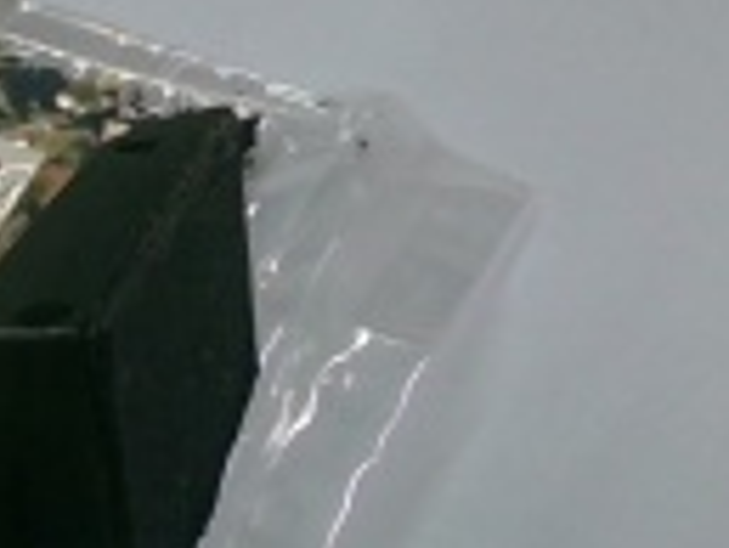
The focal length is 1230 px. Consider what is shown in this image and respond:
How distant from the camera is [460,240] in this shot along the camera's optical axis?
0.245 meters

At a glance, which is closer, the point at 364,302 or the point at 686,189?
the point at 364,302

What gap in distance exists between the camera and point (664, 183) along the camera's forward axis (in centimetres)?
25.6

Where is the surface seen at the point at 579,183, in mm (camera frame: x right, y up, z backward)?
(46, 19, -255)

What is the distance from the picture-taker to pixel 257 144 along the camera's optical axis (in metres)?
0.253

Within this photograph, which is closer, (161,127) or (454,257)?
(161,127)

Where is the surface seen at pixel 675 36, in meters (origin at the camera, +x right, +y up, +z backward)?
(0.074, 0.056, -0.283)

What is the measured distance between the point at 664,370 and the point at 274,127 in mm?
94

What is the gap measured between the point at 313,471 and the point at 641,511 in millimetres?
57

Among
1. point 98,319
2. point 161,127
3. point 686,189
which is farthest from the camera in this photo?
point 686,189

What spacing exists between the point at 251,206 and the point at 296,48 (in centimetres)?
5.1

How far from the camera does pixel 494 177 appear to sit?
0.255 m

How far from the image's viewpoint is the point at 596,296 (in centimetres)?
23.9

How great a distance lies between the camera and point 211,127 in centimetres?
10.5

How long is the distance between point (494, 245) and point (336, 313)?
3.6cm

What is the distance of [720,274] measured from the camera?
24.2cm

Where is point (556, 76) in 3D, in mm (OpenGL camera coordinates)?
(44, 45, -274)

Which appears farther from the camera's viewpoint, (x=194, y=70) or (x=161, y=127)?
(x=194, y=70)

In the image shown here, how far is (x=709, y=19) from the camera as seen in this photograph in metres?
0.287

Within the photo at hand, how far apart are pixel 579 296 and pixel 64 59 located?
0.117 metres

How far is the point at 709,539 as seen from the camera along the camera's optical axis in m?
0.208

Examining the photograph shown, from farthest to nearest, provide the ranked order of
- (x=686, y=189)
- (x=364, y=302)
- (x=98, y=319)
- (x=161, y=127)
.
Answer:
(x=686, y=189) → (x=364, y=302) → (x=161, y=127) → (x=98, y=319)

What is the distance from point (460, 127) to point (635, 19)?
0.057 meters
